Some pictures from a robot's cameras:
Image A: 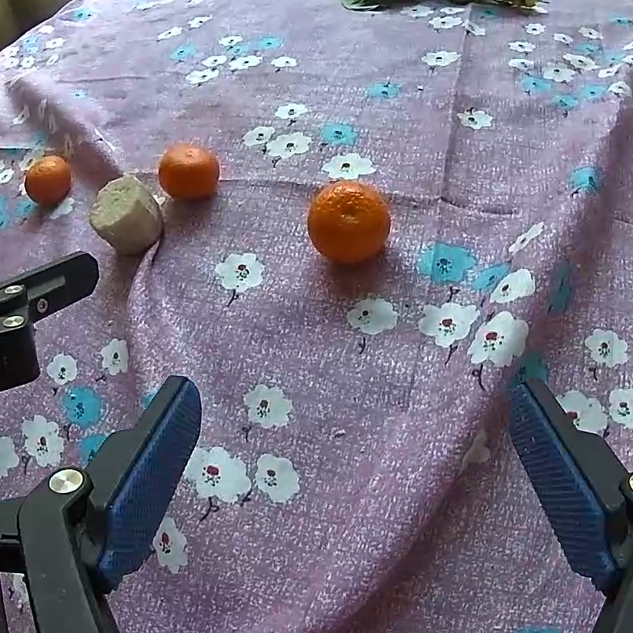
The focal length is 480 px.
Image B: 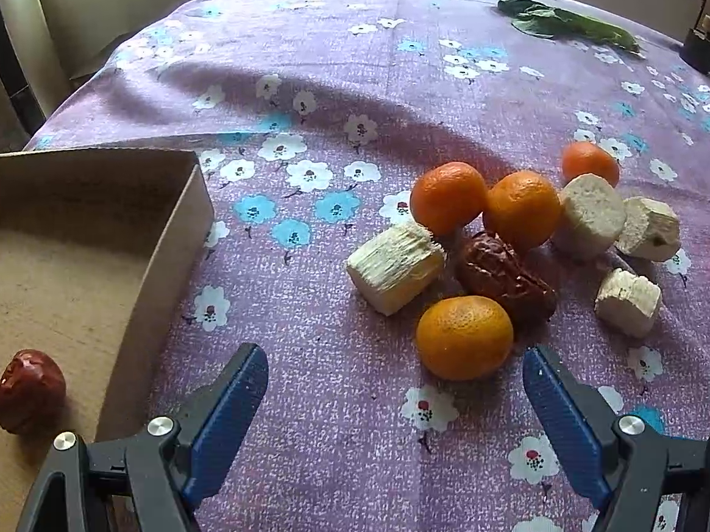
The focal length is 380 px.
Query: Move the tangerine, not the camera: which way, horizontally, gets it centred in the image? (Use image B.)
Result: Left
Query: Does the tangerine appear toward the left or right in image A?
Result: Left
